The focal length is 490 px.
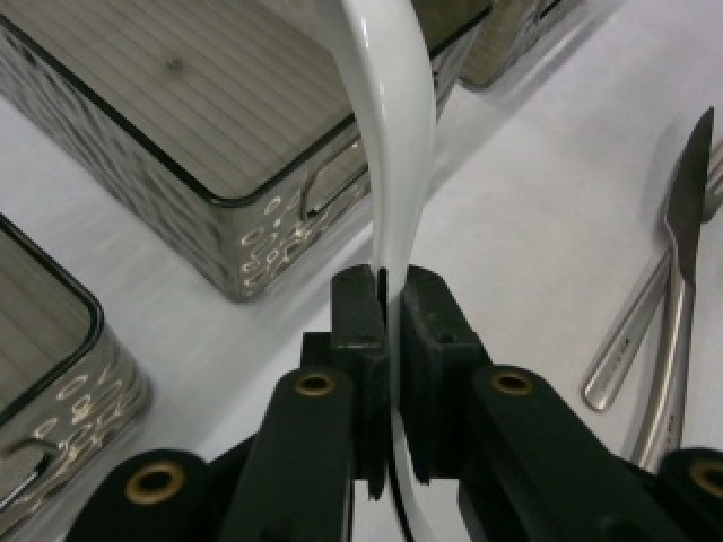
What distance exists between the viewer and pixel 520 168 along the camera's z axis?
271 mm

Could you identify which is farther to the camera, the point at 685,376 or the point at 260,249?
the point at 685,376

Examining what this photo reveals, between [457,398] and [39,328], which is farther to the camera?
[39,328]

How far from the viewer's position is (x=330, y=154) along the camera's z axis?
0.168 meters

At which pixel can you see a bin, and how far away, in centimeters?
(204,125), 24.7 centimeters

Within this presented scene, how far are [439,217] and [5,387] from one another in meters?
0.198

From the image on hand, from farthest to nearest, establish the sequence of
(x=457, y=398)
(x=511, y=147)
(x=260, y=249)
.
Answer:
(x=511, y=147) > (x=260, y=249) > (x=457, y=398)

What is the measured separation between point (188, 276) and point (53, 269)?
8.5 cm

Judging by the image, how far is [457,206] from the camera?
9.91 inches

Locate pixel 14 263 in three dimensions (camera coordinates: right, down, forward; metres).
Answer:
(-0.144, -0.003, 0.196)

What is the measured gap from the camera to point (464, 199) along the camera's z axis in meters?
0.255

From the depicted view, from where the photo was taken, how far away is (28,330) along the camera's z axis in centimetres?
18.7

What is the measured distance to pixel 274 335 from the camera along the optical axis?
20.5 centimetres

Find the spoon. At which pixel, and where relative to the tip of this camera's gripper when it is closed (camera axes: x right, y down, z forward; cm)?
[392, 145], offset (0.0, -3.0, -2.5)

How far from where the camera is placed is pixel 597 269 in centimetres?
24.7

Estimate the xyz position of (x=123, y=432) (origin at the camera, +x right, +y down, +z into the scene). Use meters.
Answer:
(-0.089, 0.060, 0.178)

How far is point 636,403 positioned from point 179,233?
20.6 cm

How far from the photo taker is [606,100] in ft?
1.009

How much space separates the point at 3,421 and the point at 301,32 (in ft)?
0.841
